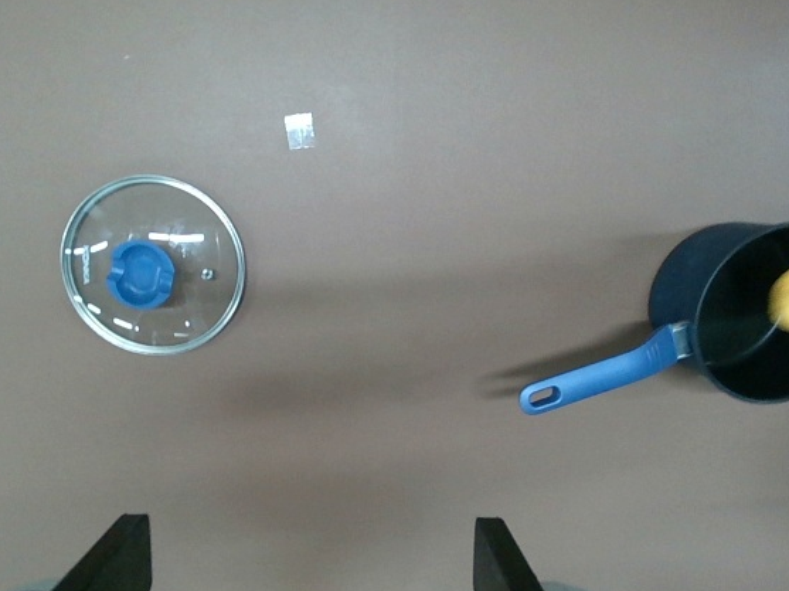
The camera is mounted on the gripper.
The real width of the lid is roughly 7 inches.
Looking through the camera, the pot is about 22 inches away.
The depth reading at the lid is 19 inches.
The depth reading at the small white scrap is 20 inches.
